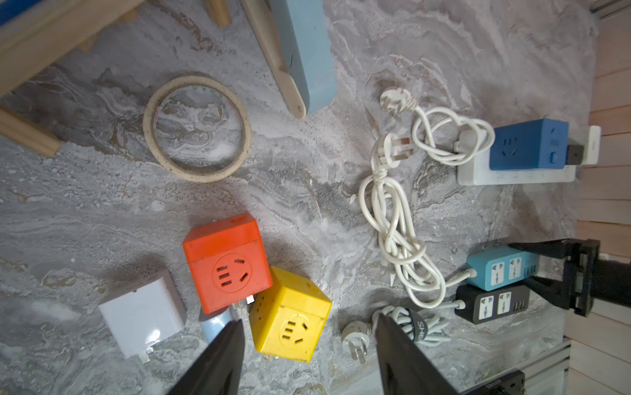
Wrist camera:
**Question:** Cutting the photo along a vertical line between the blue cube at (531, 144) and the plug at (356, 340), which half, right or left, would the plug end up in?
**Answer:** left

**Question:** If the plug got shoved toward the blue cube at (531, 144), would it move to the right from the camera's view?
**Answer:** yes

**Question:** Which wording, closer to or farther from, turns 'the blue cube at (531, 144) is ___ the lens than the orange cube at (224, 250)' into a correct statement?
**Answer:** farther from

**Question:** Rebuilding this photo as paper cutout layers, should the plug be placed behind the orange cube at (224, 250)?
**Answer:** yes

